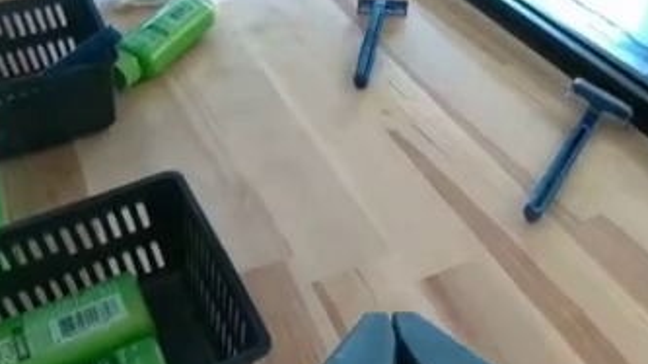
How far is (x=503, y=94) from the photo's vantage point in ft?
1.378

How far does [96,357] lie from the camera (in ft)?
0.842

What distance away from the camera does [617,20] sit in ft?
7.140

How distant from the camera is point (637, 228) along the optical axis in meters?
0.325

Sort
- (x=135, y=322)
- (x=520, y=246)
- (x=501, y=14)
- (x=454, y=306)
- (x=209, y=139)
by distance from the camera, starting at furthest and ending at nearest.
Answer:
(x=501, y=14)
(x=209, y=139)
(x=520, y=246)
(x=454, y=306)
(x=135, y=322)

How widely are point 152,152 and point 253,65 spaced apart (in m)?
0.111

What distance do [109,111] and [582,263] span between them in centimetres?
29.0

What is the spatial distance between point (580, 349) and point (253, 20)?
355 millimetres

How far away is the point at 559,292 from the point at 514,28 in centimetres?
24.3

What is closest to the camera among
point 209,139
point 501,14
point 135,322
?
point 135,322

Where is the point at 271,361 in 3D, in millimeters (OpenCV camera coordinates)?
(-23, 80, 277)

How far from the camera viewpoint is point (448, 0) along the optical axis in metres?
0.519

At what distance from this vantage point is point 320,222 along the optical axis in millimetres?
340

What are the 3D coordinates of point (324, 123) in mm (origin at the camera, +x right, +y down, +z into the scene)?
(0, -37, 405)

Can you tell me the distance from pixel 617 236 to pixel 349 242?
5.52 inches

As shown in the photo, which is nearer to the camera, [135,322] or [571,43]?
[135,322]

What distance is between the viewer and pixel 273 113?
1.365 ft

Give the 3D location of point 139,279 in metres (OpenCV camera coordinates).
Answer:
(-0.089, 0.047, 0.304)

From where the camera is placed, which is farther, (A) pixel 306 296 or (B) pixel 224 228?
(B) pixel 224 228

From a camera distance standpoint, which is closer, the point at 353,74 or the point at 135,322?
the point at 135,322

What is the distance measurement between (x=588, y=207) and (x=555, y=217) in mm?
21

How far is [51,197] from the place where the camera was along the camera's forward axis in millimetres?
364

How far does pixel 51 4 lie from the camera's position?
43.9 centimetres
